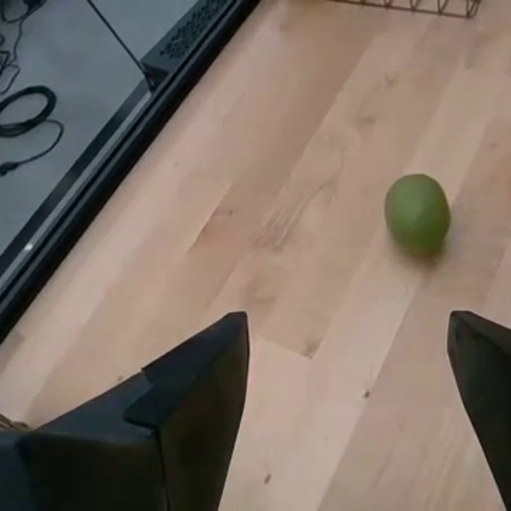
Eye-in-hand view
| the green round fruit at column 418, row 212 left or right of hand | right |
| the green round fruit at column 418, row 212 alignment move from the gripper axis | right by 2.6in, then down by 0.8in |
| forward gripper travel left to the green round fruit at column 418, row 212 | 8.4in |
